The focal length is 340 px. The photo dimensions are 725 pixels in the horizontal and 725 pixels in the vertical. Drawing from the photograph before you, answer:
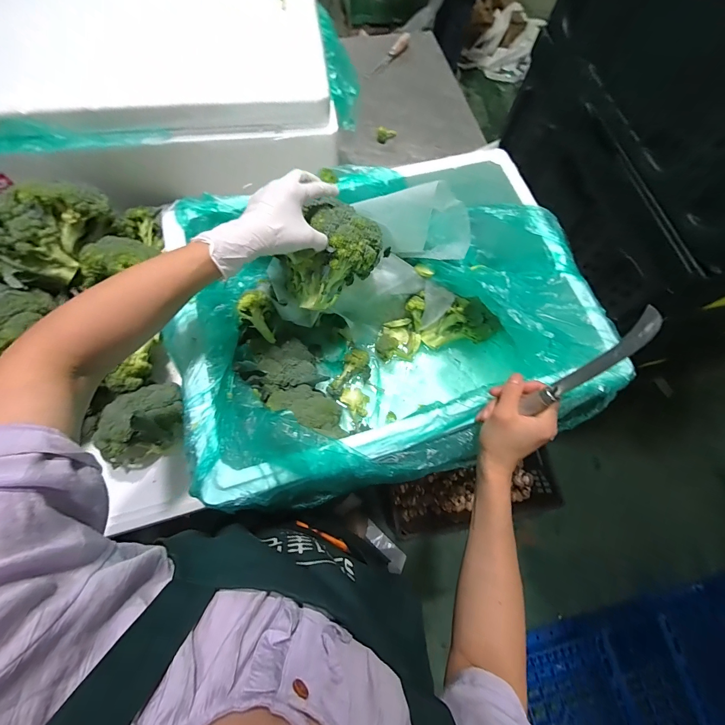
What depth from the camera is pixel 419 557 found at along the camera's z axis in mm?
1224

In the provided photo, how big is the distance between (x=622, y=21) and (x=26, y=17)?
0.99 metres

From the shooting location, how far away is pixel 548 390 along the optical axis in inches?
13.93

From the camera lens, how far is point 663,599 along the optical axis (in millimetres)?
1072

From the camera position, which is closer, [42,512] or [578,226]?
[42,512]

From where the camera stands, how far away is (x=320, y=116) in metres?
0.56

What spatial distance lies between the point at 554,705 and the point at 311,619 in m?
1.31

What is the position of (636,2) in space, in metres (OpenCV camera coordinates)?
(0.400, -0.525, 0.494)

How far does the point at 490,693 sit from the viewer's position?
313 mm

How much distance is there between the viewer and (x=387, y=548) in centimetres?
123.2

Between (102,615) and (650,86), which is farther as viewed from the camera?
(650,86)

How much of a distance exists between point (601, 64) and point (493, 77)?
2.04 meters

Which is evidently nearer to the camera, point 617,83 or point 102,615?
point 102,615

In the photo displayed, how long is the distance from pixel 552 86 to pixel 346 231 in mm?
578

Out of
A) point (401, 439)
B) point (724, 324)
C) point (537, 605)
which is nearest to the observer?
point (401, 439)

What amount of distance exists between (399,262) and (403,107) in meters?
0.63

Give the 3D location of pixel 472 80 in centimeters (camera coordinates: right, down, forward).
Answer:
(66.8, -170.9, 204.4)

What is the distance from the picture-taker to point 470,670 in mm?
336

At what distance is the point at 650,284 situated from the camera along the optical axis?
550mm

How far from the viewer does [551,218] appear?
20.09 inches

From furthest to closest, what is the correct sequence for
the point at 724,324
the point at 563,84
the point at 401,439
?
the point at 724,324 → the point at 563,84 → the point at 401,439

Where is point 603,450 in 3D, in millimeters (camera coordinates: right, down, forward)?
(906, 331, 1269)

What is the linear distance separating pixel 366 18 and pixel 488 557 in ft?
9.11
